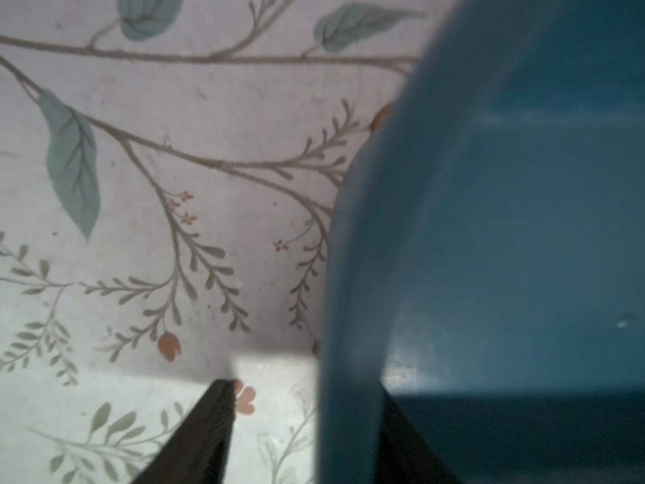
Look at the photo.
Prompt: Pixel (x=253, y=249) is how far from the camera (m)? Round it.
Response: 0.09

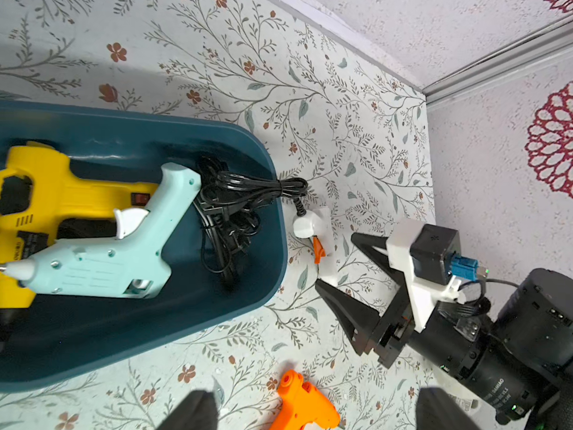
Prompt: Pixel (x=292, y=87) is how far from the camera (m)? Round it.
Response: 0.43

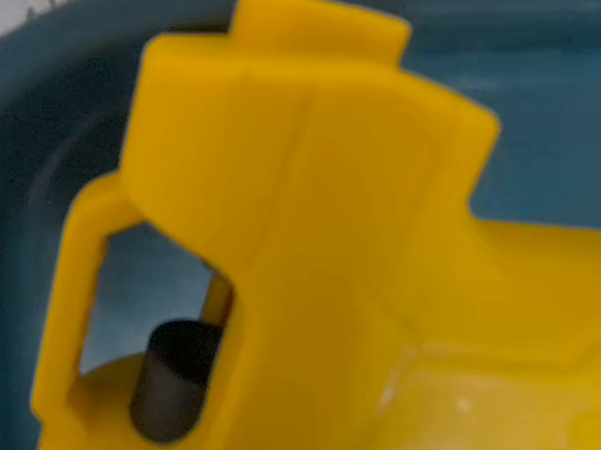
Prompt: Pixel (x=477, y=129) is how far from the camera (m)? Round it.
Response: 0.06

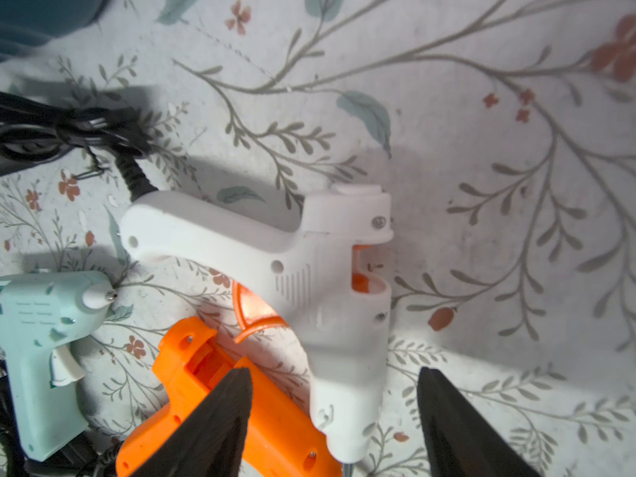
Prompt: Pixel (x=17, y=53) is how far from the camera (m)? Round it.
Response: 0.15

